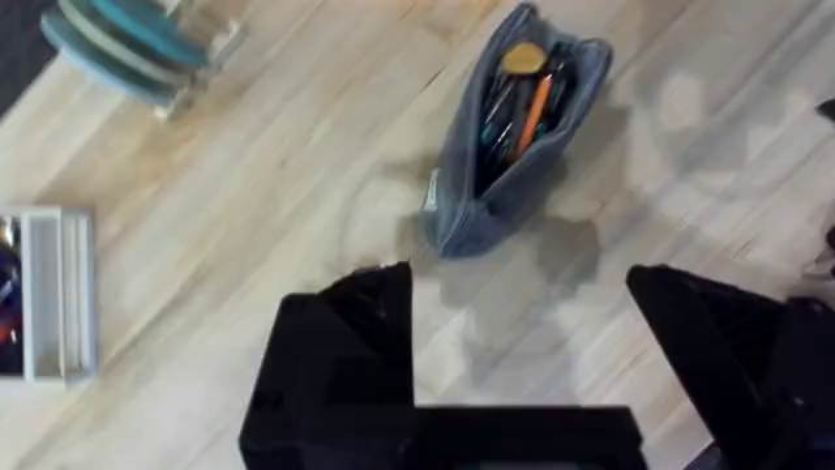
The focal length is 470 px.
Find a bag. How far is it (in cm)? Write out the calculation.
Location: (489, 196)
Edge pixels: (446, 257), (561, 31)
Size in pixels = sqrt((561 - 446)^2 + (257 - 31)^2) = 254 px
True size ≈ 22.9 cm
Depth = focal length * true size / size in pixels = 470 * 22.9 / 254 = 42.4 cm
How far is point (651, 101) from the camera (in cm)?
46.2
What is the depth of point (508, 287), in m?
0.479
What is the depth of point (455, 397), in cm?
48.6
